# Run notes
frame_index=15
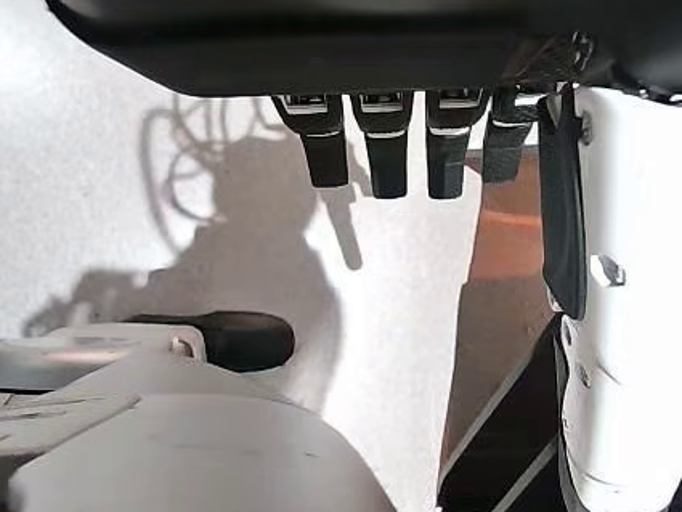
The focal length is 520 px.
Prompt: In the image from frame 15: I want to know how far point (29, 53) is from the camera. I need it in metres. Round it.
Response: 0.47 metres, roughly.

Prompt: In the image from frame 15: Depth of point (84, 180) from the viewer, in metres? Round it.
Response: Its depth is about 0.50 metres.

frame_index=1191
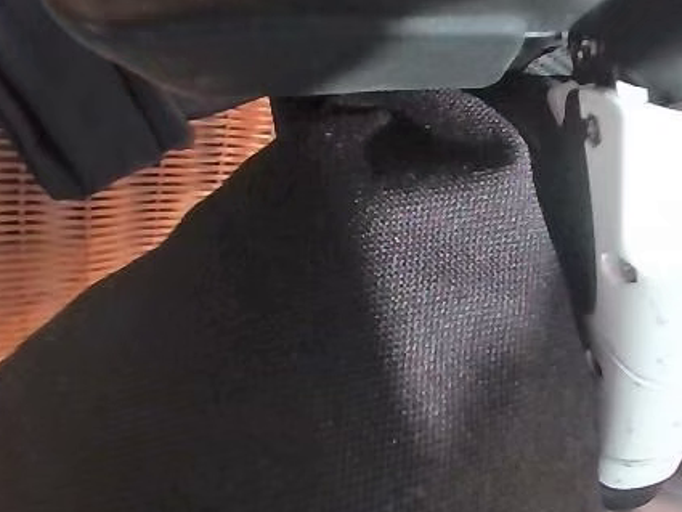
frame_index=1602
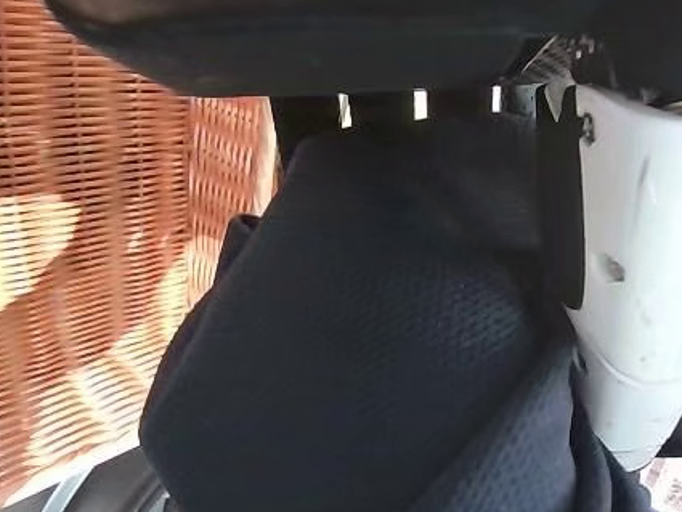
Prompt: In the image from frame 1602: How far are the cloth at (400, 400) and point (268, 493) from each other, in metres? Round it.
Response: About 0.02 metres apart.

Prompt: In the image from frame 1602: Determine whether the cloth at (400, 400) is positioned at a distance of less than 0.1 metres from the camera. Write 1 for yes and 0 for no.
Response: 1

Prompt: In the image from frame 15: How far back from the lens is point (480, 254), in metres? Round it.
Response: The depth is 0.58 metres.

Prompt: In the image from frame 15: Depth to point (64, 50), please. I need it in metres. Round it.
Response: Around 0.47 metres.

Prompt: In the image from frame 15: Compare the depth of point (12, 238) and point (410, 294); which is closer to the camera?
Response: Point (12, 238) is nearer the lens.

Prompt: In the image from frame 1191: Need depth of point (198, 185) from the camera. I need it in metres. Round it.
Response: Estimated at 0.32 metres.

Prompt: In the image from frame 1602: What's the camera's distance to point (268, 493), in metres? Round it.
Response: 0.06 metres or so.

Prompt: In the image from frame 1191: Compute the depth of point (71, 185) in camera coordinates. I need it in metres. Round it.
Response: 0.24 metres.

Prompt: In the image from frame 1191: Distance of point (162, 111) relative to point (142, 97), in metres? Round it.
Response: Straight line: 0.01 metres.

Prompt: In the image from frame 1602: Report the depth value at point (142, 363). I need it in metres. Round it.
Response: It's 0.39 metres away.

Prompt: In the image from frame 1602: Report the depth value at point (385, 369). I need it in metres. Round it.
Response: Around 0.06 metres.

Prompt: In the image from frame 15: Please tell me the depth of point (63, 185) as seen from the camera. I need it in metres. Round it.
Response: Close to 0.50 metres.

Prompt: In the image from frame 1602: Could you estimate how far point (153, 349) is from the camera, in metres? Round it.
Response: Depth: 0.40 metres.

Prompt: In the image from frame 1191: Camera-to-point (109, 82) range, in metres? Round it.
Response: It's roughly 0.21 metres from the lens.

